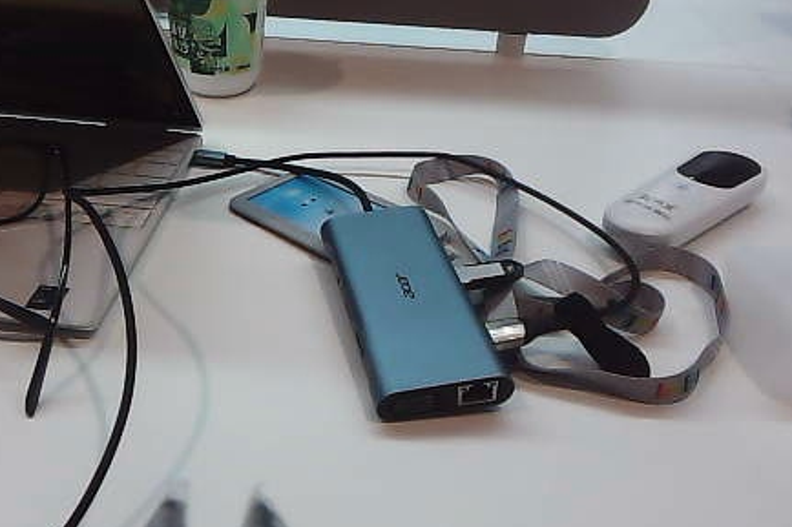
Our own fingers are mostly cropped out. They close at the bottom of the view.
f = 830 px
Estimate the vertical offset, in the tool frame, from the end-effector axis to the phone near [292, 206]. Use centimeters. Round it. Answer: 17 centimetres down
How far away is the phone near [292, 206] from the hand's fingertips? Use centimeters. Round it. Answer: 37 centimetres
